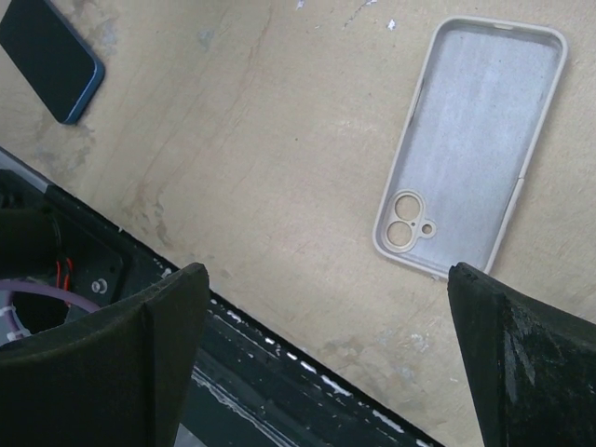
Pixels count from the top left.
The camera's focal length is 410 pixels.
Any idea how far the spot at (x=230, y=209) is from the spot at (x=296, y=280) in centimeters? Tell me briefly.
8 cm or so.
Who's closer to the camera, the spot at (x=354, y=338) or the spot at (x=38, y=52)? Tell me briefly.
The spot at (x=354, y=338), it seems.
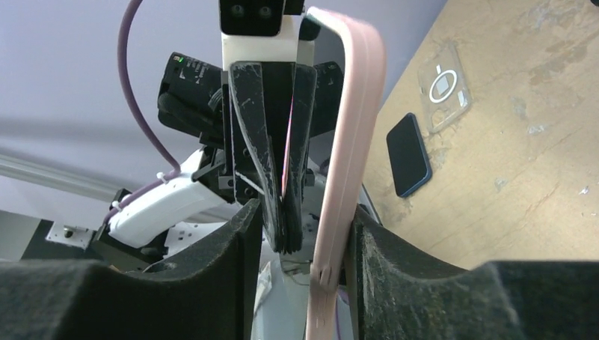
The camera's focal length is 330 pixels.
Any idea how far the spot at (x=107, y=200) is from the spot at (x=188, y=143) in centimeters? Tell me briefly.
24 cm or so.
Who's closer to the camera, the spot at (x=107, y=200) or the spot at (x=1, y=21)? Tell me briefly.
The spot at (x=1, y=21), it seems.
